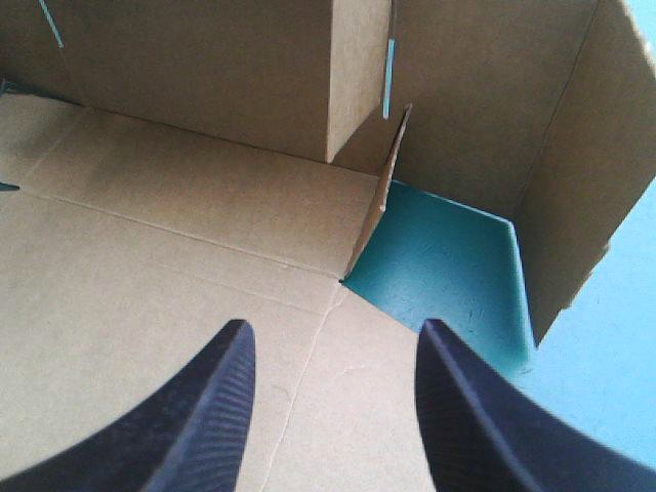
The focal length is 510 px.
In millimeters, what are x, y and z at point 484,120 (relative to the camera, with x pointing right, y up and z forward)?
(101, 65, 326)

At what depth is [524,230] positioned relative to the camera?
352 mm

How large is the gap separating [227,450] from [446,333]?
50 millimetres

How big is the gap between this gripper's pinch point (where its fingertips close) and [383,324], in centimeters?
21.3

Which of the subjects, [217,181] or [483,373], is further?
[217,181]

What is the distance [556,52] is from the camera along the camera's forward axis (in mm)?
277

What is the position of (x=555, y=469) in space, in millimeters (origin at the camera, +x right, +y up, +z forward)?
(28, -31, 64)

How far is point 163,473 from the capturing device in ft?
0.20

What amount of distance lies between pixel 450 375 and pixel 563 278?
8.86 inches

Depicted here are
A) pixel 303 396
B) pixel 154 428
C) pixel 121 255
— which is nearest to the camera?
pixel 154 428

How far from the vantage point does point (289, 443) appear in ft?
0.96

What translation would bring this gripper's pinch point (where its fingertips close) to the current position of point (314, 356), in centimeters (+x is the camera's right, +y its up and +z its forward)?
(-1.0, -5.3, 19.8)

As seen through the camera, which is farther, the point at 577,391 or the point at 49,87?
the point at 49,87

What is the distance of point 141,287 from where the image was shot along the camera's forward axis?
35.0 centimetres

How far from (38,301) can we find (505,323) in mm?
311

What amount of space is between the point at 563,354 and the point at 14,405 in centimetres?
33.6

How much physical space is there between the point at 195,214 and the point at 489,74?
0.23 metres

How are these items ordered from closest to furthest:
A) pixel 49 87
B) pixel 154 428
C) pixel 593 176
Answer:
pixel 154 428, pixel 593 176, pixel 49 87

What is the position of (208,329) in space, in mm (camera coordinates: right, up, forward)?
(-77, -70, 332)

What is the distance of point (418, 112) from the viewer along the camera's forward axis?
344 mm

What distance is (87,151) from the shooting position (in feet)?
1.37

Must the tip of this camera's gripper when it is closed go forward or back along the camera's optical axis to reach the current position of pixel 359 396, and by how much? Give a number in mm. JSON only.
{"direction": "forward", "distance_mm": 183}

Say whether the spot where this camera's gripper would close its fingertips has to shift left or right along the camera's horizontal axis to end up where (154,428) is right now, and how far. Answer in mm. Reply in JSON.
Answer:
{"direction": "left", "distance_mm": 27}

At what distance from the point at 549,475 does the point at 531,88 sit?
0.902ft

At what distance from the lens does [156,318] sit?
33.7 cm

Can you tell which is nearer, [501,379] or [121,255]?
[501,379]

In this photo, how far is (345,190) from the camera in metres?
0.39
